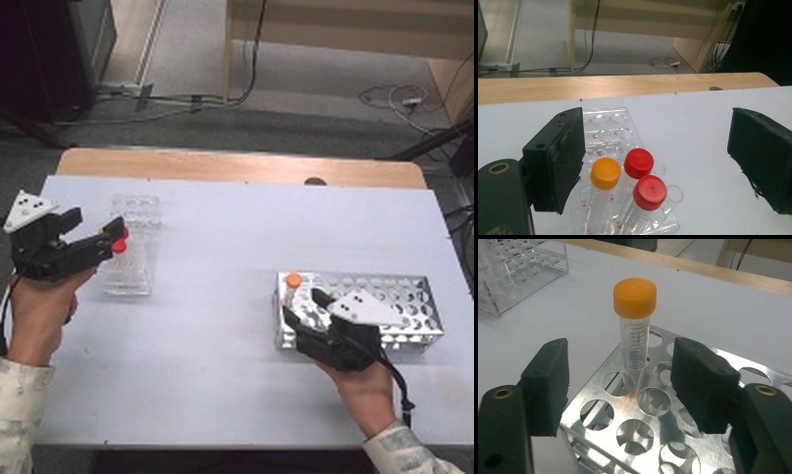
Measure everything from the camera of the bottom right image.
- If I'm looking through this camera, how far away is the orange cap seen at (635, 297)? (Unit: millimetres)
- About 98 millimeters
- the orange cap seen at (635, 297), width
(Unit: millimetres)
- About 20 millimeters
